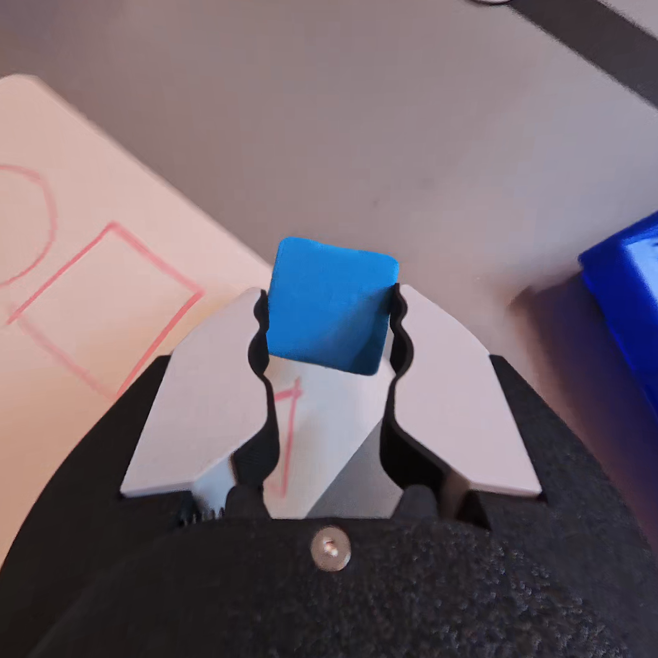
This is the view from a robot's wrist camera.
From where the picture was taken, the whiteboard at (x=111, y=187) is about 20 centimetres away.
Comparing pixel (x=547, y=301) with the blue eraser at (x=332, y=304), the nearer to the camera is the blue eraser at (x=332, y=304).
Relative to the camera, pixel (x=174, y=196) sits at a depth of 20 centimetres.
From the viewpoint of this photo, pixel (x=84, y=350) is 19 centimetres away.
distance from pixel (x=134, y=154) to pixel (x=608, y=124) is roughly 30 centimetres
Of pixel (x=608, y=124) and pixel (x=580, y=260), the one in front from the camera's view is pixel (x=580, y=260).
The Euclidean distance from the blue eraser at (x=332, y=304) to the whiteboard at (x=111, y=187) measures 17 centimetres.
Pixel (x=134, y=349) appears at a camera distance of 19 centimetres.
